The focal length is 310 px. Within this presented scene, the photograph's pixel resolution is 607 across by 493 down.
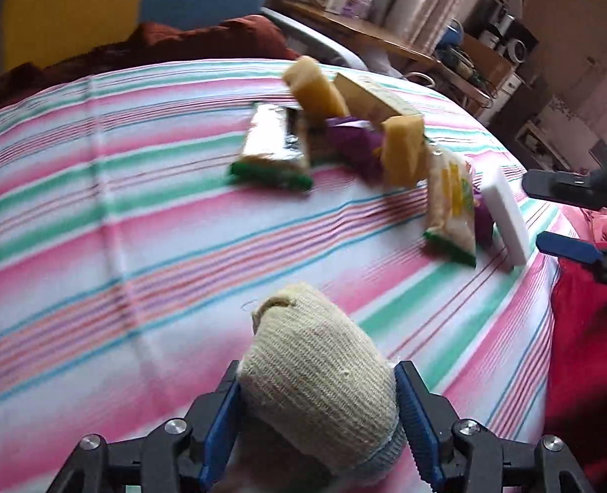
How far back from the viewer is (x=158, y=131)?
21.7cm

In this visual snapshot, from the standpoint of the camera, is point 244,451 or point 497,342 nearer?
point 244,451

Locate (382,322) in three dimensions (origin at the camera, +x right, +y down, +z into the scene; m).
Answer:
(0.046, 0.043, 0.168)

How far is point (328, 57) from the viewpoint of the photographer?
0.618 metres

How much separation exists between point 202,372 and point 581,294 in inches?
13.67

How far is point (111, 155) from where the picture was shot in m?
0.186

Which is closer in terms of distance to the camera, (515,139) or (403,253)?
(403,253)

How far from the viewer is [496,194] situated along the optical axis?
23.3 cm

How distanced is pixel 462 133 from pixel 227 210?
48.3 cm

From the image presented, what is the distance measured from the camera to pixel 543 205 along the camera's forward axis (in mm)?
446

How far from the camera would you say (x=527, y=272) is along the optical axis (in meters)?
0.265

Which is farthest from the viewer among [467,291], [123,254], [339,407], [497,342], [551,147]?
[551,147]

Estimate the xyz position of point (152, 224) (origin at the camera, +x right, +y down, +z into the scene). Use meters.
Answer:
(-0.087, -0.015, 0.162)

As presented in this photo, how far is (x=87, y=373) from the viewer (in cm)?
10.1

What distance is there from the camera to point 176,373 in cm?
11.7

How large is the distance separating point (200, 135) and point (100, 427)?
8.37 inches

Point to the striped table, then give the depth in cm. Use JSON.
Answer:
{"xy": [72, 217], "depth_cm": 14.6}

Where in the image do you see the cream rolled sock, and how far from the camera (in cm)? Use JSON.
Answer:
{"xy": [318, 380], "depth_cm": 8.9}

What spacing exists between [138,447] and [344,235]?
172 mm
